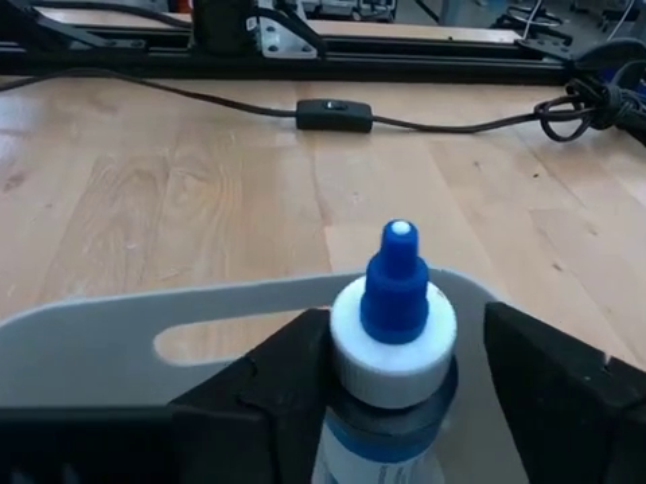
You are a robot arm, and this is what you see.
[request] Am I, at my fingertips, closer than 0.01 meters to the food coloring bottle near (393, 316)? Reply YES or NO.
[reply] NO
